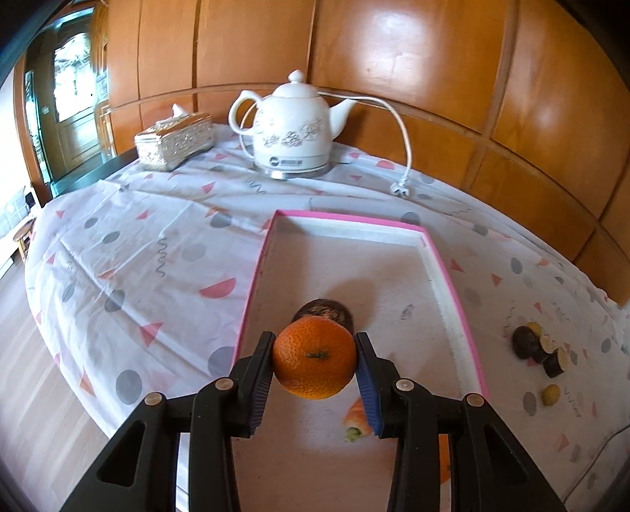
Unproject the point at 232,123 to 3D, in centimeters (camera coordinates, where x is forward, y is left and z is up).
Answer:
(37.6, 15.4, 28.7)

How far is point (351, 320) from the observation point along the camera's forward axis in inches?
7.29

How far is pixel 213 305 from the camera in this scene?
0.208 metres

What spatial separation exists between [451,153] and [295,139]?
30.8 centimetres

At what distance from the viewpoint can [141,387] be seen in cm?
14.3

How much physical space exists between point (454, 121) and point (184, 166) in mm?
558

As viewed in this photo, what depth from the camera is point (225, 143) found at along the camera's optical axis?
51.2 cm

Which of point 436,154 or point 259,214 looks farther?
point 436,154

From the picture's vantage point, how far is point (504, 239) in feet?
1.031

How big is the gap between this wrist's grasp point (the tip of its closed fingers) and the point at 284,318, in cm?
7.7

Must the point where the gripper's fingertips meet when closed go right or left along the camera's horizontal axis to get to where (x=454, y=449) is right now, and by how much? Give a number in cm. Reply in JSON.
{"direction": "right", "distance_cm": 4.6}

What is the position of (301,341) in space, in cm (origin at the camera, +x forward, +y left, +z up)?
(9.4, 0.4, -2.7)

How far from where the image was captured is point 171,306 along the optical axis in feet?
0.658

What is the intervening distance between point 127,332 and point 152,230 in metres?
0.165

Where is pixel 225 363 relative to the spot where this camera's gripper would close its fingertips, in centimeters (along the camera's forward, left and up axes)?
(4.1, 6.8, -3.5)

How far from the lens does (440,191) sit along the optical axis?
418 mm

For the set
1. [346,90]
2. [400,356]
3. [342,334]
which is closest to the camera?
[342,334]

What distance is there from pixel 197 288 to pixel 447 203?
0.441 metres

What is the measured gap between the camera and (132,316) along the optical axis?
185 mm

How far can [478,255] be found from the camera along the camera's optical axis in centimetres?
31.5

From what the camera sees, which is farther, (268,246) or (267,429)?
(268,246)

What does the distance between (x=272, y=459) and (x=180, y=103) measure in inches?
34.62

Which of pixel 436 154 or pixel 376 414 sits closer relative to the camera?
pixel 376 414

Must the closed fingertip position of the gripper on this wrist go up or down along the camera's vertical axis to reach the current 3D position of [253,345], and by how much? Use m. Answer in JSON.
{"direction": "down", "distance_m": 0.020}

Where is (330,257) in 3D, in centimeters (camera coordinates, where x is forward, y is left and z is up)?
(26.2, -1.9, 1.9)

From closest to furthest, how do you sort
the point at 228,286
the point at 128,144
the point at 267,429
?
the point at 267,429 → the point at 228,286 → the point at 128,144

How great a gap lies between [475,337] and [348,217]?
200mm
